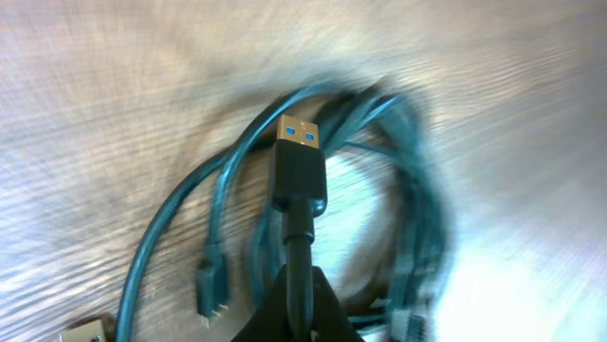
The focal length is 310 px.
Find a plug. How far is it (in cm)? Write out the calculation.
Location: (211, 272)
Edge pixels: (212, 244), (212, 319)
Size in pixels = 319 - 244 = 75 px
True size ≈ 3.0 cm
Depth = focal length * true size / size in pixels = 310 * 3.0 / 75 = 12.4 cm
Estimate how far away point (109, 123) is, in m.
0.11
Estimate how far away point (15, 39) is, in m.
0.10
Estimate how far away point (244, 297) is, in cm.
13.8
